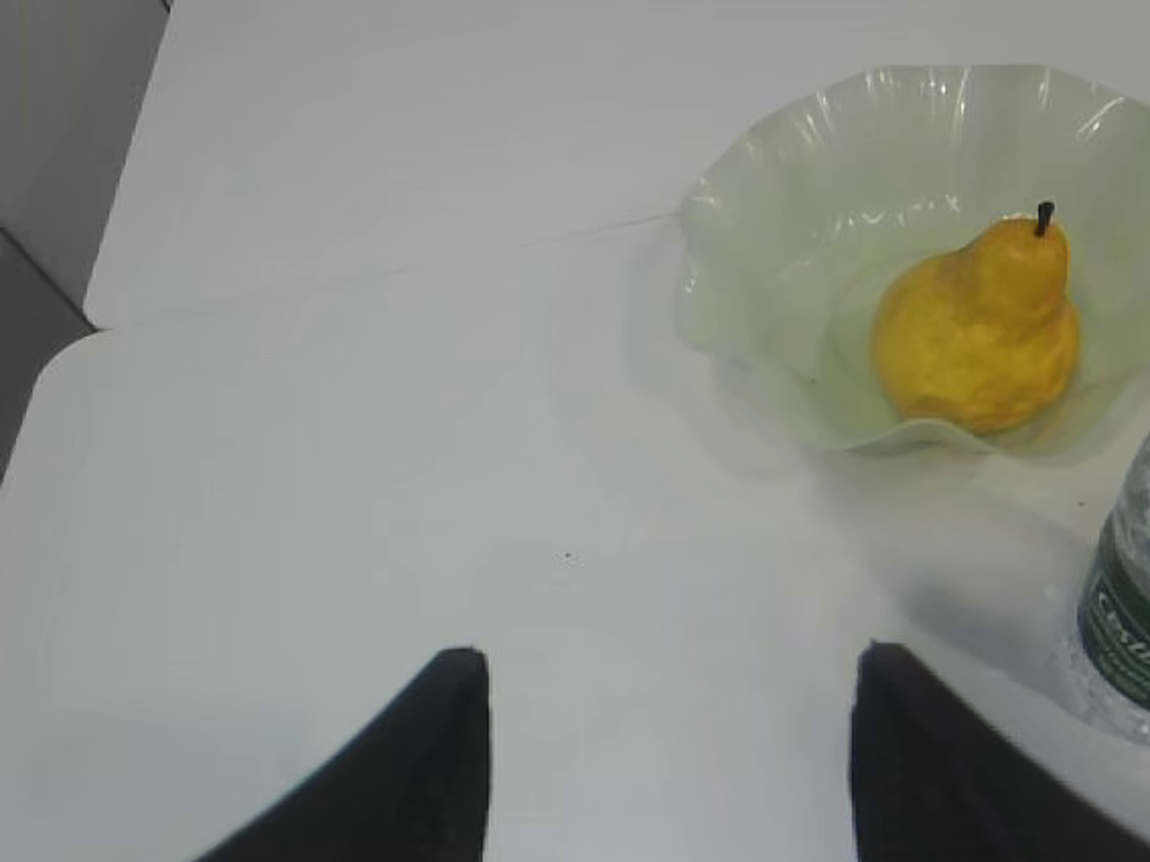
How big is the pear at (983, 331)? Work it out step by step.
Real span ≈ 6.8 cm
Opposite edges: (946, 252), (1025, 421)
Span in pixels = √((1025 − 946)² + (421 − 252)²) = 187 px
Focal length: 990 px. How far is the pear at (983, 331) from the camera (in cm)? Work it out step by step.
Depth = focal length × real span / span in pixels = 990 × 6.8 / 187 = 36.0 cm
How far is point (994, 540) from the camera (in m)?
0.365
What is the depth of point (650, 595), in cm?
37.5
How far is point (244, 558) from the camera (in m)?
0.416
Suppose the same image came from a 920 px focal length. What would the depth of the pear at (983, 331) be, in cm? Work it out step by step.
Depth = focal length × real span / span in pixels = 920 × 6.8 / 187 = 33.5 cm
